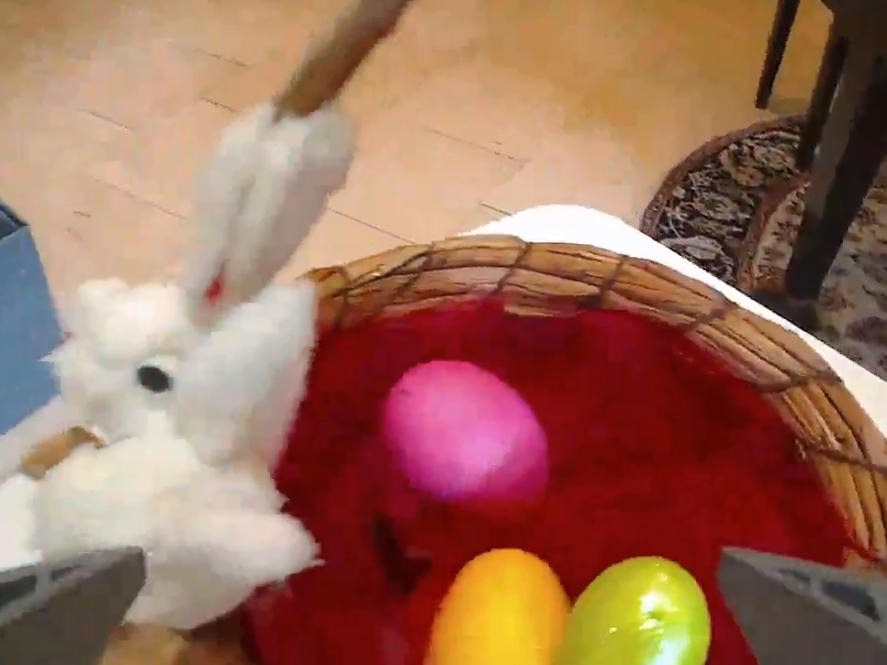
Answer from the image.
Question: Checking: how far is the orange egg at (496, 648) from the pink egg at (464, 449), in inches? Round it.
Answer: 2 inches

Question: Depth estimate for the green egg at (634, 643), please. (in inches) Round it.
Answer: 8 inches

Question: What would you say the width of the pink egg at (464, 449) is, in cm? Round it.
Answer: 5 centimetres

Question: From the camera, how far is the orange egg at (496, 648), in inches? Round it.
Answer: 9 inches

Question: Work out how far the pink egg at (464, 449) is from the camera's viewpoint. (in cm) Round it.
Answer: 26 centimetres

